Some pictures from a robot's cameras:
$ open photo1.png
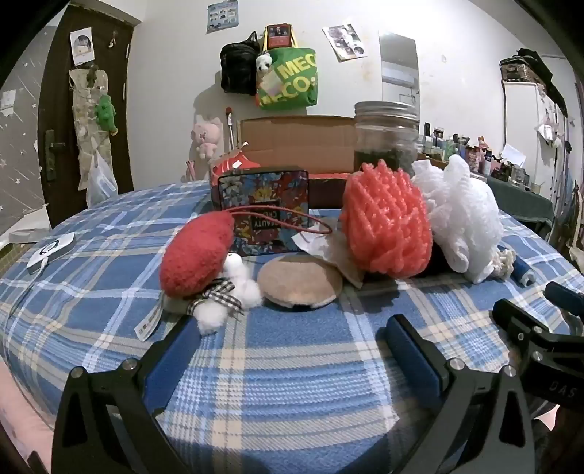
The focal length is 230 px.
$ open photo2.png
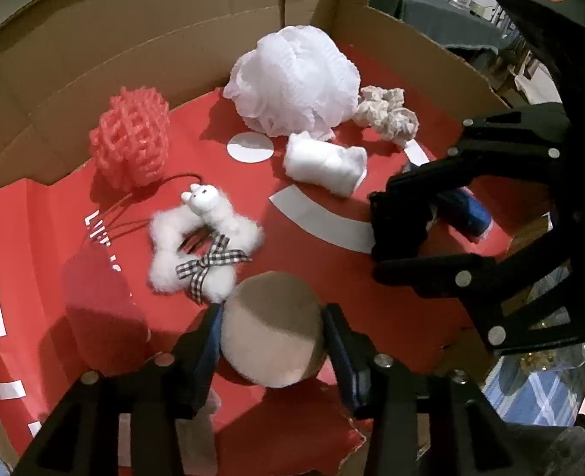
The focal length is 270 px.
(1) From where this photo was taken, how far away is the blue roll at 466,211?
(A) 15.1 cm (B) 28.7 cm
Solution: (A) 15.1 cm
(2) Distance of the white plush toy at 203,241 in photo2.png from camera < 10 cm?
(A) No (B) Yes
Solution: (A) No
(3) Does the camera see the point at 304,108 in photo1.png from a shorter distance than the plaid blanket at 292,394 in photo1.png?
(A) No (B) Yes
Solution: (A) No
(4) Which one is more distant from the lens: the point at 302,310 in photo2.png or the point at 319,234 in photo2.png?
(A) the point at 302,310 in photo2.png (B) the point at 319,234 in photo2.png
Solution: (B) the point at 319,234 in photo2.png
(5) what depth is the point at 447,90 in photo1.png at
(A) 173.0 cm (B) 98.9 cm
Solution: (B) 98.9 cm
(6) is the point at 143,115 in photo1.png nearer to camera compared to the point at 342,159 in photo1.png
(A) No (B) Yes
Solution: (A) No
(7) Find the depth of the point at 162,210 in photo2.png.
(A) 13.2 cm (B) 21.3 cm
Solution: (A) 13.2 cm
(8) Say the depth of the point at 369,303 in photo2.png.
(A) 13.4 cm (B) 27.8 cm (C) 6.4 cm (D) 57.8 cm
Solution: (A) 13.4 cm
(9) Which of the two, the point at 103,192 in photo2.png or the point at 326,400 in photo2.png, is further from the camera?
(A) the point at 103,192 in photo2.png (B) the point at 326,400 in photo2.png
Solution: (A) the point at 103,192 in photo2.png
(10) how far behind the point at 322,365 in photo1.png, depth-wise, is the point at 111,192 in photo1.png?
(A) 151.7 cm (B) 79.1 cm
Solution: (B) 79.1 cm
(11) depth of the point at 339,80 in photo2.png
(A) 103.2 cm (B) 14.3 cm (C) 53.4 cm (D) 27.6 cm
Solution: (B) 14.3 cm
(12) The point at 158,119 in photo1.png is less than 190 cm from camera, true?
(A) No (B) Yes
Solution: (B) Yes
